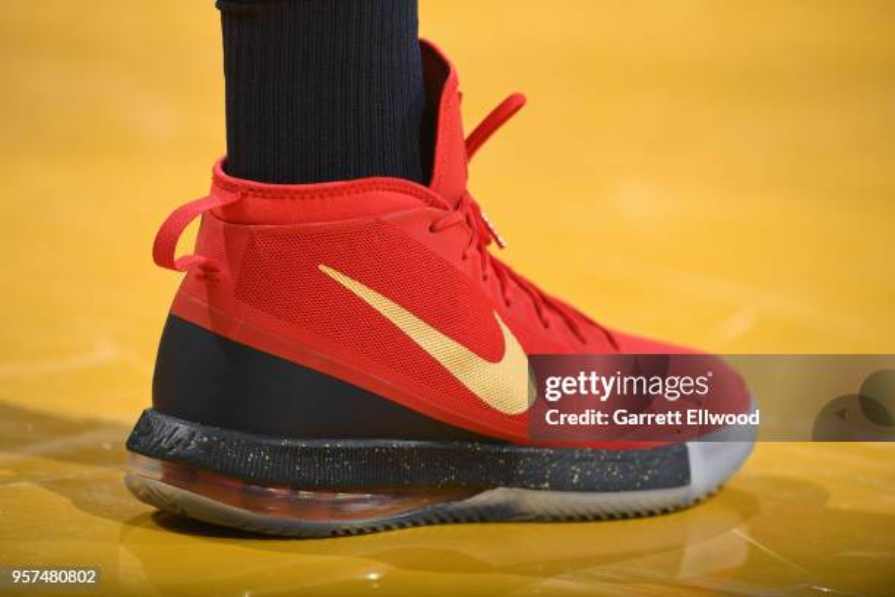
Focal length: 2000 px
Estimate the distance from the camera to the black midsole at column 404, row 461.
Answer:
around 102.3 centimetres
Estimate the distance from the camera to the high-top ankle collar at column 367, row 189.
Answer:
around 99.8 centimetres
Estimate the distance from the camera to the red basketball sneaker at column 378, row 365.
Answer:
around 101.2 centimetres
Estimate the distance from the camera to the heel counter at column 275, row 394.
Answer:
around 99.8 centimetres
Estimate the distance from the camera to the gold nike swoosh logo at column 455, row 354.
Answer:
around 103.3 centimetres
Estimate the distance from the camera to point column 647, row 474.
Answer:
around 107.9 centimetres
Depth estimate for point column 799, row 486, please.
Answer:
around 115.6 centimetres
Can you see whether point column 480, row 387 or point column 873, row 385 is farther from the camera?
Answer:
point column 873, row 385
